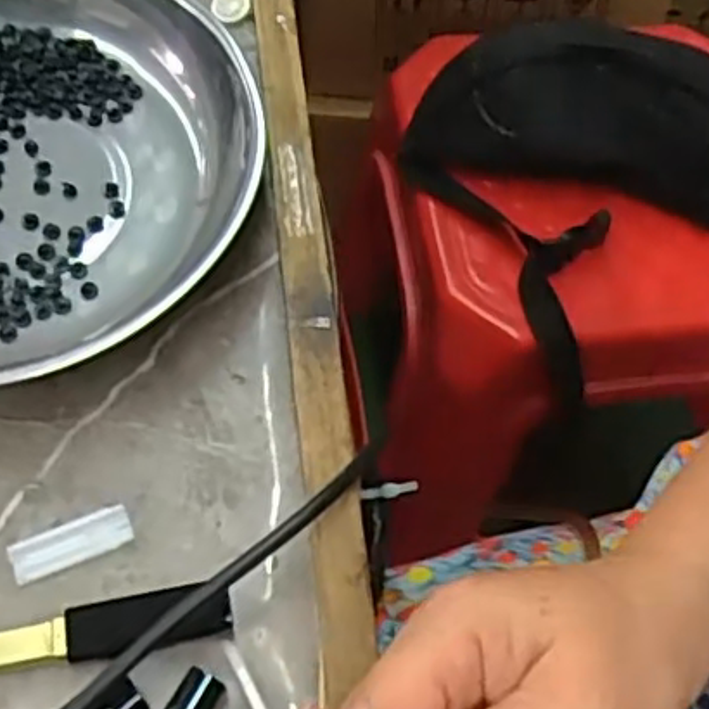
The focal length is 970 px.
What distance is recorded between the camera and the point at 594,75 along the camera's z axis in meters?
0.621

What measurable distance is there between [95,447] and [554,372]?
349mm

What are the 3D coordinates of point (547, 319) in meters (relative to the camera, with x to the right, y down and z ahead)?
(0.122, -0.023, 0.608)

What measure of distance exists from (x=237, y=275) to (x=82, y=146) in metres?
0.098

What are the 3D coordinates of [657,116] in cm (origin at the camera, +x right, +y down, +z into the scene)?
(20.7, -16.3, 64.8)

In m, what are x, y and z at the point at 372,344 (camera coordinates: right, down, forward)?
(0.021, -0.012, 1.077)

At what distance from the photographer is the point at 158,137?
0.441 m

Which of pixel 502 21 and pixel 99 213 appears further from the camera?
pixel 502 21

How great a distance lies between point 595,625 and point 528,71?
44.5cm

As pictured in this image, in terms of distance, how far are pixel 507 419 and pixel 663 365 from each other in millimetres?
110

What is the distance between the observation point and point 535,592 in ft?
0.841

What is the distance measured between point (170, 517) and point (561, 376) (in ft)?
1.137

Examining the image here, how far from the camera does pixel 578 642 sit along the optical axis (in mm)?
247

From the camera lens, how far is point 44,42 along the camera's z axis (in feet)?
1.506

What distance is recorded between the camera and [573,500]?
2.997 ft

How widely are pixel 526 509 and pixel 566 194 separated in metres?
0.357

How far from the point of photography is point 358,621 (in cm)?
31.6

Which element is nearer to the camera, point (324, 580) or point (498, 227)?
point (324, 580)

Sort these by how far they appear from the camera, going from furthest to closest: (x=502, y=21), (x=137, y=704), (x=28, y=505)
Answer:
(x=502, y=21), (x=28, y=505), (x=137, y=704)

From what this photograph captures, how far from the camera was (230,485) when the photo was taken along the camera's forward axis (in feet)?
1.198

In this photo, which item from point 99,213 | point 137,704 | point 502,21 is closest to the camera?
point 137,704

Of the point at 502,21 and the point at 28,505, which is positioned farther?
the point at 502,21

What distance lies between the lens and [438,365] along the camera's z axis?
0.660m
